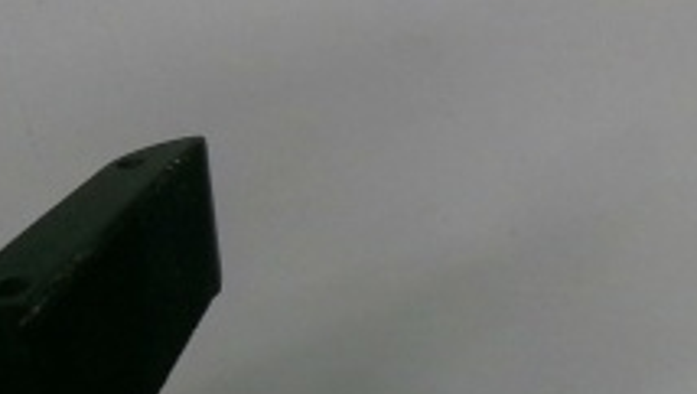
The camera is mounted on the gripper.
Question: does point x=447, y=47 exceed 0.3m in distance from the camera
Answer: No

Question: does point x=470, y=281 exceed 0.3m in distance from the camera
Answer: No

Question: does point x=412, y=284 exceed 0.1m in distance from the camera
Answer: Yes

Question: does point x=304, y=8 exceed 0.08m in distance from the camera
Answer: Yes

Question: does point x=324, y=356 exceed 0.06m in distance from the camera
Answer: Yes

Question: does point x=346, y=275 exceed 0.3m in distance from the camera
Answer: No

